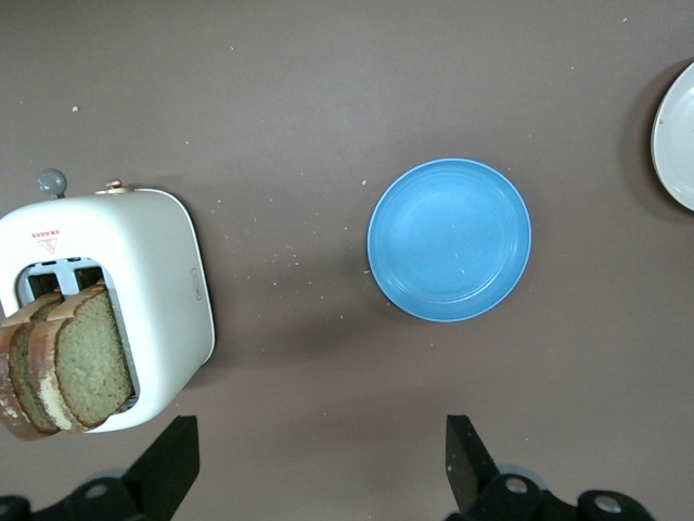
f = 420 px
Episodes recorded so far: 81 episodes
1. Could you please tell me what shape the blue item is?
The blue item is round.
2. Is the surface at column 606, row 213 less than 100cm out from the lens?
yes
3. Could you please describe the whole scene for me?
A white toaster holding two slices of bread lies on a grey-brown surface scattered with crumbs. A blue plate is to the right of it, and part of a white dish shows at the right edge. Two dark gripper fingers reach in from the bottom of the picture.
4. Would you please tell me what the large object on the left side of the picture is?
It is a toaster.
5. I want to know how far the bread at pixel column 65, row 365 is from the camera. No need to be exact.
32cm or so.
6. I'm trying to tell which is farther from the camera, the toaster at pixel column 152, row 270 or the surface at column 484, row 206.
The surface at column 484, row 206 is deeper.
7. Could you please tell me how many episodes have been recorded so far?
So far, 81 episodes have been recorded.
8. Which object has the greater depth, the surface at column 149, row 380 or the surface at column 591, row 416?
That would be the surface at column 591, row 416.
